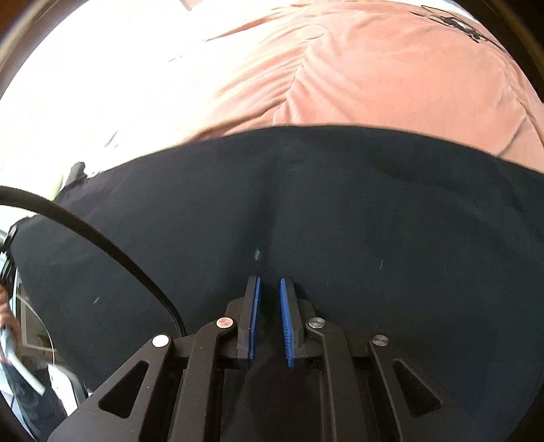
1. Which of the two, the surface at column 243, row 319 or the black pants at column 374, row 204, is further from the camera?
the black pants at column 374, row 204
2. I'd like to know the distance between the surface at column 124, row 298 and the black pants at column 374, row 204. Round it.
0.20 m
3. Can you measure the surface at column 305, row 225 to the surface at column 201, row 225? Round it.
0.08 m
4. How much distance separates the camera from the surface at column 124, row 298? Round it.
0.14 m
